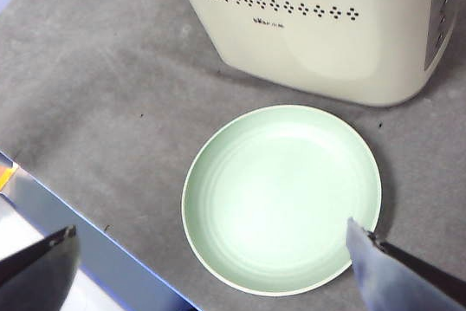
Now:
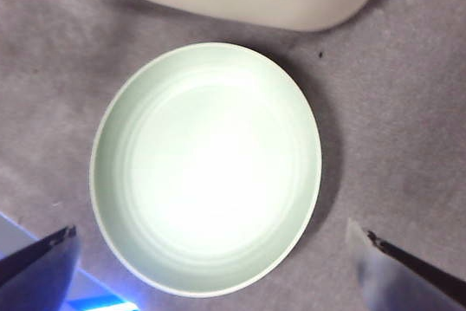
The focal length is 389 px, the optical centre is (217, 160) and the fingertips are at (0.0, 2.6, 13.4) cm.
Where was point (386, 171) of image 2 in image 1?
[431, 215]
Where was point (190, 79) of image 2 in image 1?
[272, 131]
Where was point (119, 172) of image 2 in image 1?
[204, 195]
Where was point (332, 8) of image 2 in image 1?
[395, 89]
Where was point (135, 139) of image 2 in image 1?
[221, 171]
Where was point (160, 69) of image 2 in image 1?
[249, 121]
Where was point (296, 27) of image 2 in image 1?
[363, 102]
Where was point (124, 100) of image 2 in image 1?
[216, 141]
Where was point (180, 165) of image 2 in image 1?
[256, 195]
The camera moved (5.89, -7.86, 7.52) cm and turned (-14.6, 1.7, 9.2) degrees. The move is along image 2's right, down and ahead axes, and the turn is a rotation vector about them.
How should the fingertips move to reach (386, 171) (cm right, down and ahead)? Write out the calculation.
In image 1: (431, 215)
Lens distortion: small
Corrected for the turn = (431, 215) rotated by (14.6, -1.7, -9.2) degrees = (416, 82)
Shift in y = 82 - 171 = -89 px
Pixels from centre = 82 - 160 = -78 px
Depth = (focal length * move down - pixels from centre * move ahead) / shift = (389 * (-7.86) - (-78) * 7.52) / (-89) = (-3057.54 - (-586.56)) / (-89) = -2470.98 / (-89) = 27.8 cm
Right of the camera = (x - centre x) * depth / focal length = (386 - 217) * 27.8 / 389 = 12.1 cm
Down from the camera = (y - centre y) * depth / focal length = (171 - 160) * 27.8 / 389 = 0.8 cm
From the fingertips = (right, down, depth) - fingertips = (12.1, 0.8, 27.8) - (0.0, 2.6, 13.4) = (12.1, -1.8, 14.4) cm
Would closing now pinch that exact spot? no
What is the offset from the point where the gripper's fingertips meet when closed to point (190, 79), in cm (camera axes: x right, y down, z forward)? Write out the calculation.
In image 1: (272, 131)
Lens distortion: small
Corrected for the turn = (272, 131) rotated by (14.6, -1.7, -9.2) degrees = (249, 20)
Shift in x = 249 - 190 = 59 px
Pixels from centre = 249 - 217 = 32 px
Depth = (focal length * move right - pixels from centre * move ahead) / shift = (389 * 5.89 - 32 * 7.52) / 59 = (2291.21 - 240.64) / 59 = 2050.57 / 59 = 34.8 cm
Right of the camera = (x - centre x) * depth / focal length = (190 - 217) * 34.8 / 389 = -2.4 cm
Down from the camera = (y - centre y) * depth / focal length = (79 - 160) * 34.8 / 389 = -7.2 cm
From the fingertips = (right, down, depth) - fingertips = (-2.4, -7.2, 34.8) - (0.0, 2.6, 13.4) = (-2.4, -9.8, 21.4) cm
Would closing now pinch that exact spot? no
